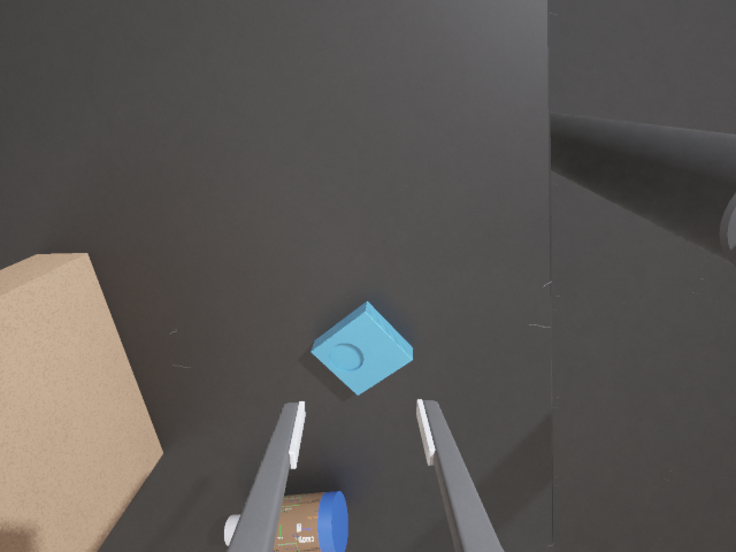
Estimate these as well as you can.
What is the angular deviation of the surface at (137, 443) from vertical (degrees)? 0°
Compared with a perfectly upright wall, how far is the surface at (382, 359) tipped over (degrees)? 90°
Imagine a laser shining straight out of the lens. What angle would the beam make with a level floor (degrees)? 65°
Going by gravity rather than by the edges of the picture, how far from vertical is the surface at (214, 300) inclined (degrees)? 90°
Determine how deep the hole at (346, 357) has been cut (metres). 0.004 metres
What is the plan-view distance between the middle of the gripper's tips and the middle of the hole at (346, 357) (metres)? 0.109 metres
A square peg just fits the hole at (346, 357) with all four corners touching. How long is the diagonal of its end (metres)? 0.031 metres
